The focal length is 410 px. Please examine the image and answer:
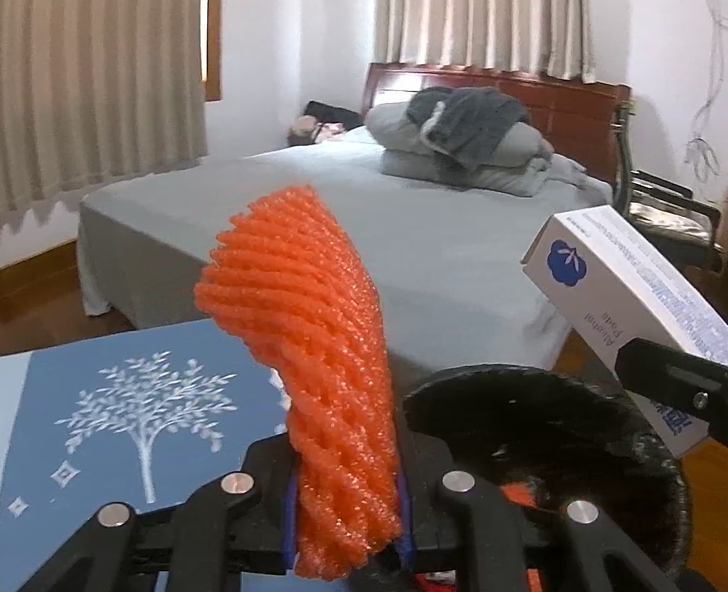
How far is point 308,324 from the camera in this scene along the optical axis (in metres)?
0.104

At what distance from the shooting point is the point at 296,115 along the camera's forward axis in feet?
9.507

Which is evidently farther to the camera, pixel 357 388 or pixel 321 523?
pixel 357 388

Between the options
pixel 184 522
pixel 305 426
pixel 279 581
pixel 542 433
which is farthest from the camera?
pixel 542 433

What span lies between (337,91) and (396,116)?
1586 mm

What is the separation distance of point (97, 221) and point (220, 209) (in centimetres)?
59.2

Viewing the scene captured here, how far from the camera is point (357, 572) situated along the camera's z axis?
0.768 ft

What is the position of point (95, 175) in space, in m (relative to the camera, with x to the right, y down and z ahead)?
(-1.391, -0.634, 1.735)

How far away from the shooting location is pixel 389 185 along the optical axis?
5.035ft

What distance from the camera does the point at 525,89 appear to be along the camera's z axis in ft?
6.780

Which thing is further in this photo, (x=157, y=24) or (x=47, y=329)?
(x=157, y=24)

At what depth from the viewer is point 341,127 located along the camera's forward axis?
2.714m

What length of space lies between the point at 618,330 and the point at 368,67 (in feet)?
10.001

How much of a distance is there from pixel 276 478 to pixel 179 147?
245.0cm

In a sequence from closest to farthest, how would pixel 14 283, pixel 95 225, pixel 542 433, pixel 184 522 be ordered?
1. pixel 184 522
2. pixel 542 433
3. pixel 95 225
4. pixel 14 283

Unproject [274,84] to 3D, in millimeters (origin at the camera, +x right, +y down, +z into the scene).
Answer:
(-632, -1529, 2632)

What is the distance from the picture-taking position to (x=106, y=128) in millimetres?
1686

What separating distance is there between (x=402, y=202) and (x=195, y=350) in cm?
94.6

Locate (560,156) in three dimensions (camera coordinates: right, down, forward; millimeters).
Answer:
(1060, -747, 1931)

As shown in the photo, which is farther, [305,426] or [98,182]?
[98,182]

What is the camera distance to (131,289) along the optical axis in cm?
125.3

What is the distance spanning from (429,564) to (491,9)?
2696mm

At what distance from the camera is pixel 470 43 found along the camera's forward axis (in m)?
2.124
